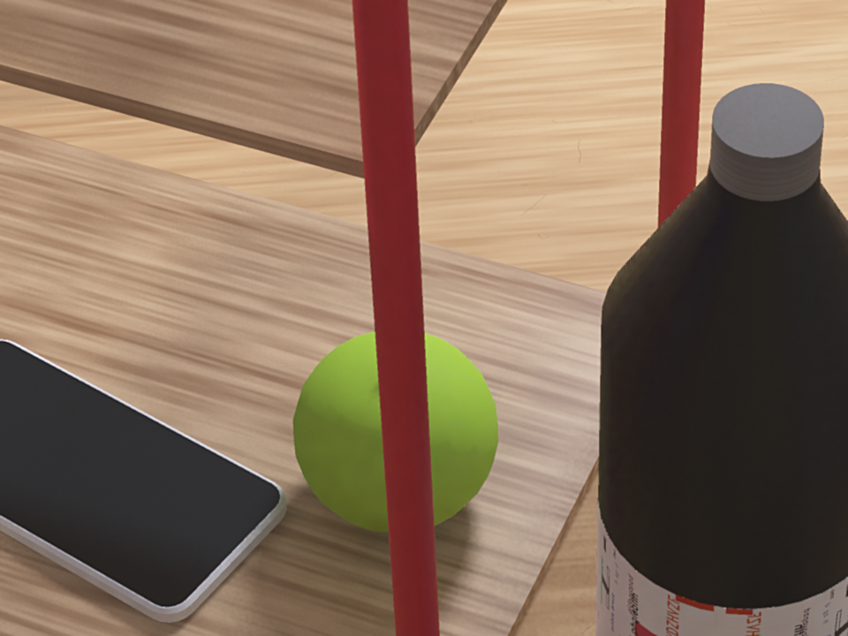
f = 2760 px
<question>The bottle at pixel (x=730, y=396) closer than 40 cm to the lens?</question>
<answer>no</answer>
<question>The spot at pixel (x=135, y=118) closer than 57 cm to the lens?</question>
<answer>no</answer>
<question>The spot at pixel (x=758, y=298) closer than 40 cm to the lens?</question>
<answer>no</answer>
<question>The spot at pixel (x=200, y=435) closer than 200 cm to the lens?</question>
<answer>yes</answer>
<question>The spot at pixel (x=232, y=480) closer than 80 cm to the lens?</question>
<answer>no</answer>
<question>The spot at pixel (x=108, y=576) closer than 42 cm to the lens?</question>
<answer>no</answer>
